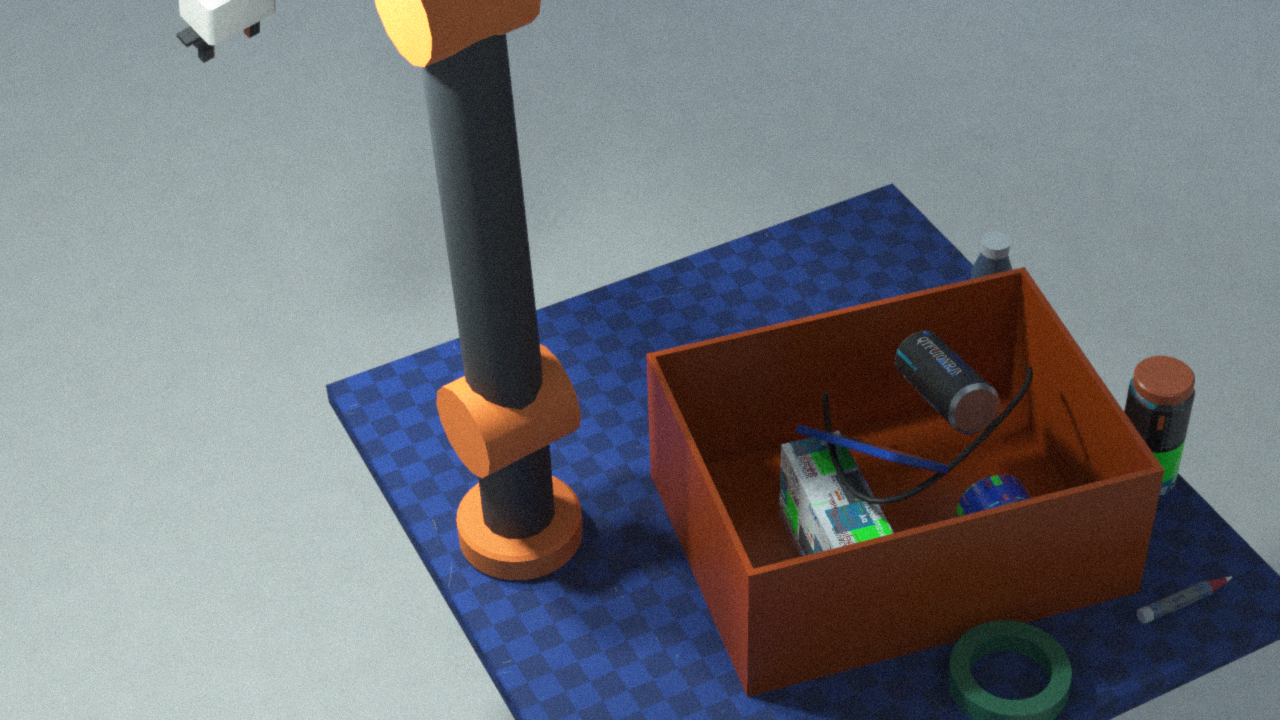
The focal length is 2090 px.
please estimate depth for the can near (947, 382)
~1.98 meters.
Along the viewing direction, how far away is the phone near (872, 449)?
~1.91 meters.
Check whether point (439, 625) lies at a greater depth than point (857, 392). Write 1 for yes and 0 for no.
1
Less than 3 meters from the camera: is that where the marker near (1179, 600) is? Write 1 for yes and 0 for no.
1
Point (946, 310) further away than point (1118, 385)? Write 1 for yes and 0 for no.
0
